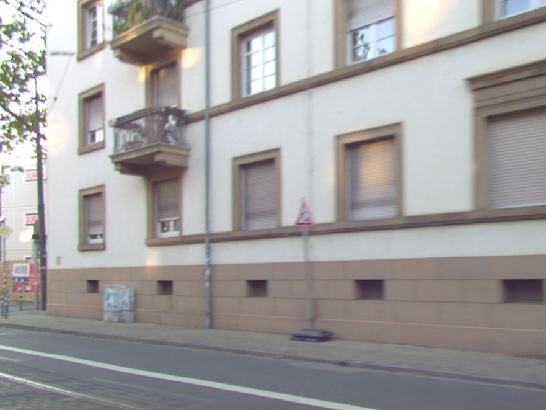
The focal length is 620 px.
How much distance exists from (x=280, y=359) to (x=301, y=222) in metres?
3.07

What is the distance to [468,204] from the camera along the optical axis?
10845 millimetres

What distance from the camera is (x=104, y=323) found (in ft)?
63.9

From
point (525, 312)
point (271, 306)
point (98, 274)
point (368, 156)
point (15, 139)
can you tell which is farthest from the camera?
point (15, 139)

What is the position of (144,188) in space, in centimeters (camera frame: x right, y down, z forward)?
(-375, -44, 1896)

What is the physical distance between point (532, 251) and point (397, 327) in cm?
310

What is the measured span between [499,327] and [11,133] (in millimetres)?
28991

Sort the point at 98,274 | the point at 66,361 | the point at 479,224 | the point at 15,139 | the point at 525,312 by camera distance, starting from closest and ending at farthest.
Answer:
1. the point at 525,312
2. the point at 479,224
3. the point at 66,361
4. the point at 98,274
5. the point at 15,139

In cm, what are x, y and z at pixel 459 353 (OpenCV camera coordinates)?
(325, 250, 1033)

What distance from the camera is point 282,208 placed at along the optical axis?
14.4m

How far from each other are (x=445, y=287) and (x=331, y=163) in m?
3.83

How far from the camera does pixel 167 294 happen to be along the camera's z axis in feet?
60.0

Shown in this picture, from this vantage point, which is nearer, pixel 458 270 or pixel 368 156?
pixel 458 270

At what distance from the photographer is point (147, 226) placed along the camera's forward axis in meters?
18.7

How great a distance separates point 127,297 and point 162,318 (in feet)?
5.69

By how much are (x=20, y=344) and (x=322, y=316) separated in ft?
24.2

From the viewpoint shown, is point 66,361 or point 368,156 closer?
point 66,361

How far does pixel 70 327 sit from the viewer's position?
1866 centimetres

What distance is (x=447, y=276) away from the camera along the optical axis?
11.0m

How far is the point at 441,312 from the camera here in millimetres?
11096

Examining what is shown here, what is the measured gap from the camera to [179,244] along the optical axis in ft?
57.0

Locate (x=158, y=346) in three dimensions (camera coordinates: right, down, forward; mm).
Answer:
(-2608, 3153, 14312)

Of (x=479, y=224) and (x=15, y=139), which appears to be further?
(x=15, y=139)
